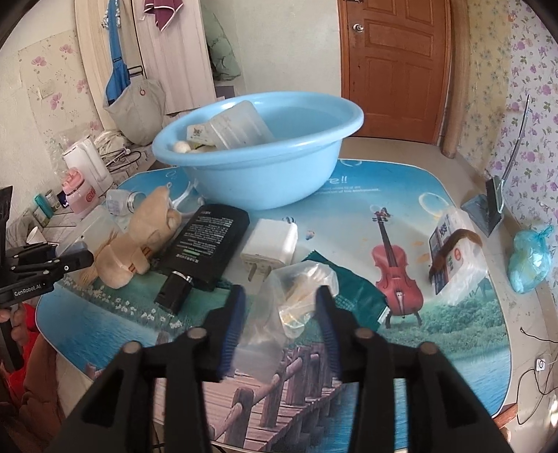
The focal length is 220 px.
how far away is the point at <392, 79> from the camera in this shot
About 119.4 cm
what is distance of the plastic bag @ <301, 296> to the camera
About 12.5 cm
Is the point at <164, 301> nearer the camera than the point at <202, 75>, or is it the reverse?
The point at <164, 301>
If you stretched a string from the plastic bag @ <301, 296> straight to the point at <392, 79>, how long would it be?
About 172.4 cm
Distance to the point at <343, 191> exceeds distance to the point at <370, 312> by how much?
About 11.7 cm
